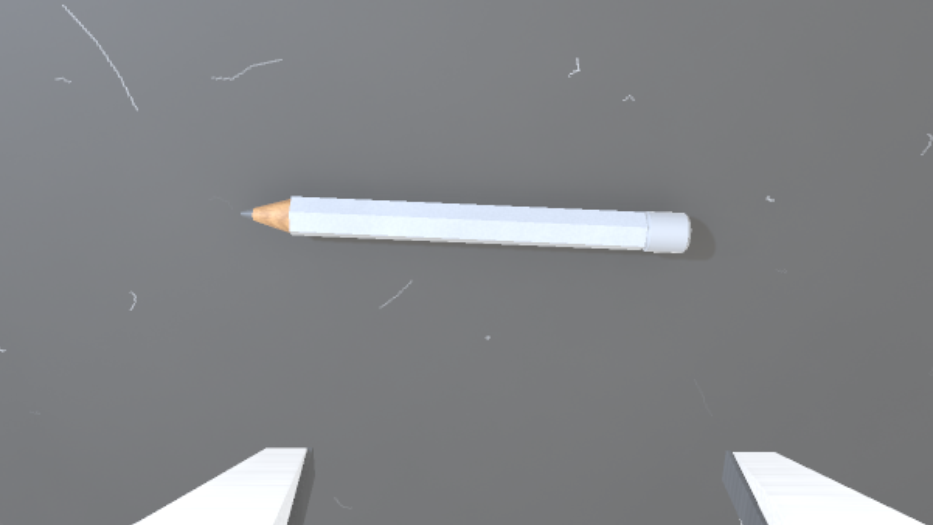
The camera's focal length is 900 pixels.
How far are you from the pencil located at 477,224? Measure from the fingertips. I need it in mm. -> around 101 mm
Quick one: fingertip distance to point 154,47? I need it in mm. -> around 146 mm
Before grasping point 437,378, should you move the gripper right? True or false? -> false
